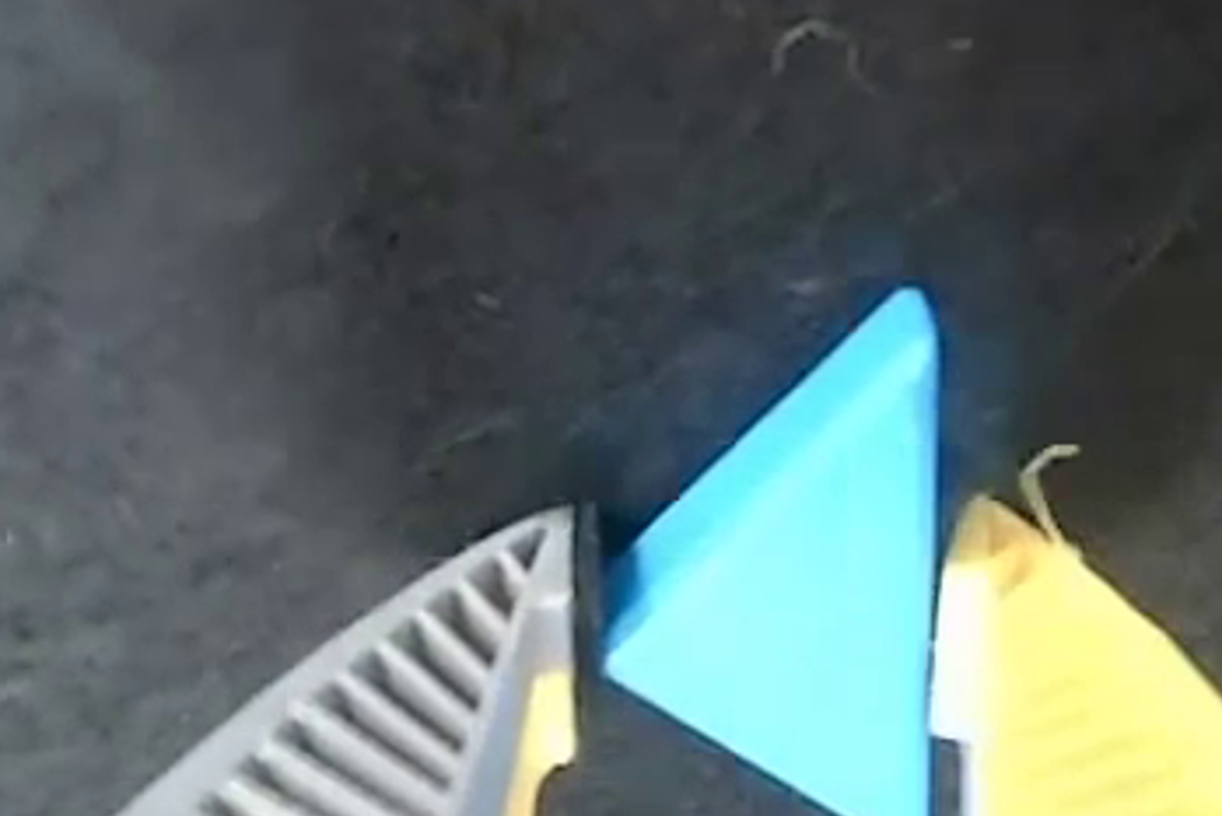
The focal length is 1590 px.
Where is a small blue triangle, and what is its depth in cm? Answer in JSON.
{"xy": [803, 583], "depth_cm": 12.5}
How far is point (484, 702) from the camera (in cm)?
10.3
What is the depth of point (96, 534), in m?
0.12
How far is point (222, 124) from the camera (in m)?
0.11
